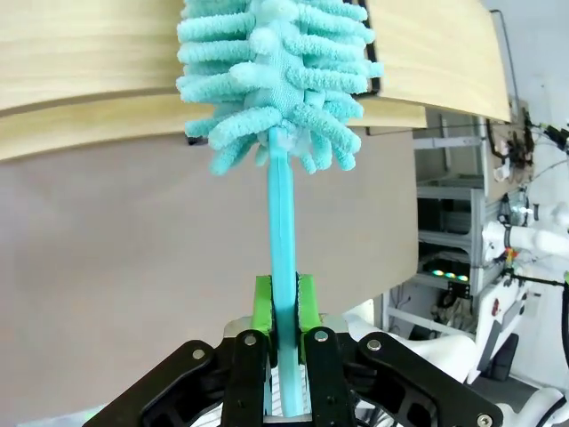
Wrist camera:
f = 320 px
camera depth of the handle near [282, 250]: 12.5 cm
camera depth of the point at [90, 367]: 41.9 cm
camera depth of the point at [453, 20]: 30.1 cm
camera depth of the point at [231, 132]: 10.2 cm
